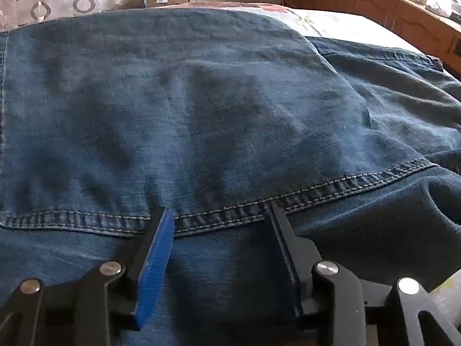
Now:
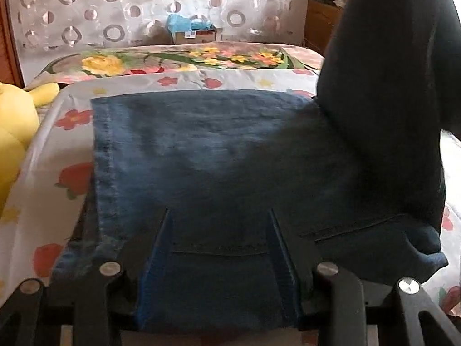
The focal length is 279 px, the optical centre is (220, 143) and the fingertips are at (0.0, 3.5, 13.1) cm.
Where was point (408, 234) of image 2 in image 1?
[435, 198]
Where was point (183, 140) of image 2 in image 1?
[101, 70]
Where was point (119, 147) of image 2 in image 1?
[16, 86]
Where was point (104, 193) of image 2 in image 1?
out of view
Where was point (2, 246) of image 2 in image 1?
out of view
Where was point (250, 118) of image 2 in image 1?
[195, 39]
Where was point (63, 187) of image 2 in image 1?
out of view
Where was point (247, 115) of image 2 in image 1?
[192, 36]
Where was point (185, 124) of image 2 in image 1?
[105, 50]
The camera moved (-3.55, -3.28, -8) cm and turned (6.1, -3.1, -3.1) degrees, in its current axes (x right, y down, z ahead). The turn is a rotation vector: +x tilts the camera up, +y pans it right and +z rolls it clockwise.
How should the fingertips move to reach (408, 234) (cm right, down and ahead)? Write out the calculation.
Same point in image 1: (435, 198)
Lens distortion: noticeable, but triangulation still works here
Without the rotation = (435, 198) rotated by (-6.1, 3.1, 3.1) degrees = (463, 246)
Parallax in x = 463 - 408 = 55 px
Pixels from centre = 463 - 220 = 243 px
Depth = (focal length * move right - pixels from centre * move ahead) / parallax = (279 * (-3.55) - 243 * (-8)) / 55 = (-990.45 - (-1944)) / 55 = 953.55 / 55 = 17.3 cm
Right of the camera ≈ 14.7 cm
Down from the camera ≈ 7.2 cm
Offset = (right, down, depth) - fingertips = (14.7, 7.2, 17.3) - (0.0, 3.5, 13.1) = (14.7, 3.7, 4.2) cm
Would closing now pinch that exact spot? no
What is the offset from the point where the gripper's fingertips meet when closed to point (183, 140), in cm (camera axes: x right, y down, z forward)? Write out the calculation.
Same point in image 1: (101, 70)
Lens distortion: too large to triangulate
Depth ≈ 26.6 cm
Right of the camera = (x - centre x) * depth / focal length = (183 - 220) * 26.6 / 279 = -3.5 cm
Down from the camera = (y - centre y) * depth / focal length = (140 - 143) * 26.6 / 279 = -0.3 cm
Offset = (right, down, depth) - fingertips = (-3.5, -0.3, 26.6) - (0.0, 3.5, 13.1) = (-3.5, -3.8, 13.5) cm
Would closing now pinch that exact spot? no
